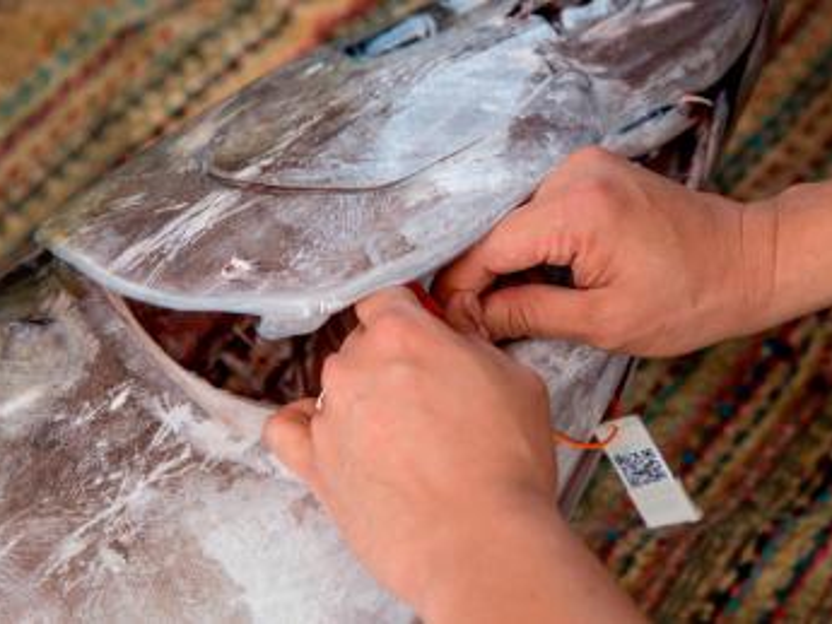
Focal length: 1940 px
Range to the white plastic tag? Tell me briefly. 674 mm or so.
